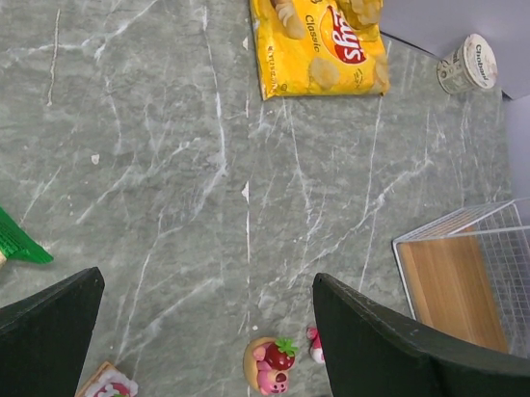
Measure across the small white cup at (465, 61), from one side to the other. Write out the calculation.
Actual size ≈ 7.3 cm
Edges: (463, 44), (469, 89)
Size in the image = √((469 - 463)² + (89 - 44)²) = 45 px
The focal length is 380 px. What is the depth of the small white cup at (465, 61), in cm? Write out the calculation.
Distance = focal length · actual size / size in the image = 380 · 7.3 / 45 = 61.6 cm
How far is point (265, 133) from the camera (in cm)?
48.2
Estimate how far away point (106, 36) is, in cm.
40.3
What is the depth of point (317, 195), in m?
0.508
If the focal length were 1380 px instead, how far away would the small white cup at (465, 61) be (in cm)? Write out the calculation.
Distance = focal length · actual size / size in the image = 1380 · 7.3 / 45 = 223.9 cm
